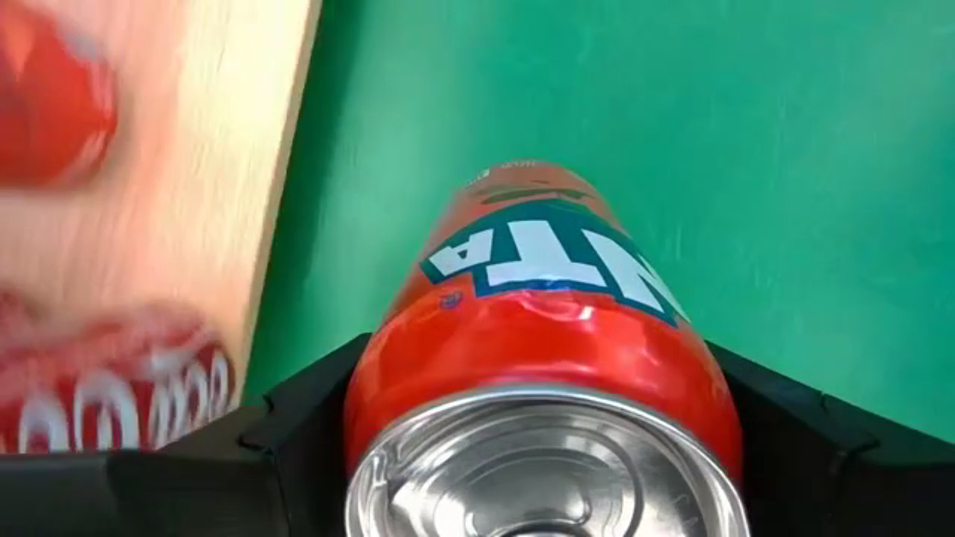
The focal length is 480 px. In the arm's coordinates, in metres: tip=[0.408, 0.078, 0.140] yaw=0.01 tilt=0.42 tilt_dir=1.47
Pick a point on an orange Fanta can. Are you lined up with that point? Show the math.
Orange Fanta can: at (545, 312)
Going straight down, the gripper lands at: (527, 356)
Gap right in the image ≈ -0.004 m
Gap up in the image ≈ 0.011 m
Image right, in the arm's axes = (cos(yaw), sin(yaw)) = (cos(0.01), sin(0.01)) = (1.000, 0.010)
Image up, in the arm's axes = (-sin(yaw), cos(yaw)) = (-0.010, 1.000)
Move = gap right · image right + gap up · image up = -0.004 · (1.000, 0.010) + 0.011 · (-0.010, 1.000) = (-0.004, 0.011) m
New position = tip + move = (0.408, 0.078) + (-0.004, 0.011) = (0.404, 0.089) m
Distance to move = √((-0.004)² + 0.011²) = 0.012 m
Lined up (within 0.02 m)? 0.012 < 0.02, so yes
